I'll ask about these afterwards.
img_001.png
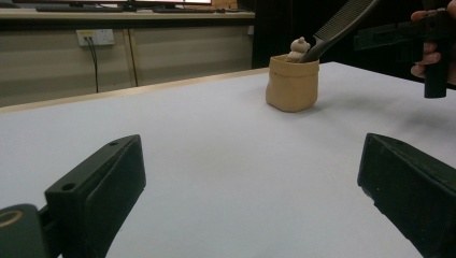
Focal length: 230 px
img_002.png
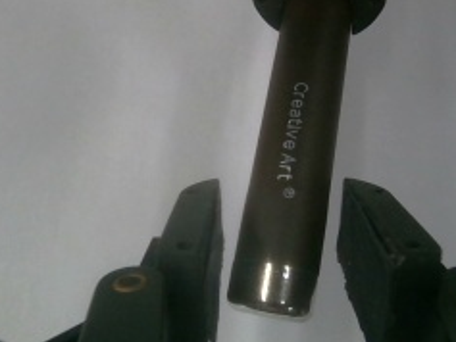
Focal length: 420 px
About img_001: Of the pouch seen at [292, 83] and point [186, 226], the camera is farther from the pouch seen at [292, 83].
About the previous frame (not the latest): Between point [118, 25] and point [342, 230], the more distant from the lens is point [118, 25].
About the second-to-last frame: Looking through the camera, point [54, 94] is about 1245 millimeters away.
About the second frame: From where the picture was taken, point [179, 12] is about 197 millimeters away.
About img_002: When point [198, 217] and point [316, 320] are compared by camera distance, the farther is point [316, 320].
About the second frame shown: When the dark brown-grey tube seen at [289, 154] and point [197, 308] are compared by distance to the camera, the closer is point [197, 308].
